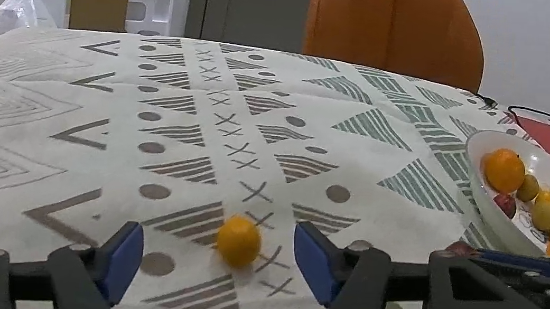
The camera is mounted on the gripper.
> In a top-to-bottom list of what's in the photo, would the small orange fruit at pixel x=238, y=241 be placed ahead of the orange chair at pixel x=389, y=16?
No
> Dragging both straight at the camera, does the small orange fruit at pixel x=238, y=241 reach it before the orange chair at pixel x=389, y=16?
Yes
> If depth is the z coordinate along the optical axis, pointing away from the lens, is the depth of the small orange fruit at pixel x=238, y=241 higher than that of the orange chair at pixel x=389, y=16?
No
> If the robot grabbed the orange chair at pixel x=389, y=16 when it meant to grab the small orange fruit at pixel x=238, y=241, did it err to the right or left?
Right
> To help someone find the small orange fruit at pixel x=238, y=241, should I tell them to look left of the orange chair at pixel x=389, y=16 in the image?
Yes
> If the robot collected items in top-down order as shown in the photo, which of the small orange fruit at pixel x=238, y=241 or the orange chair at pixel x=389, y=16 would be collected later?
The small orange fruit
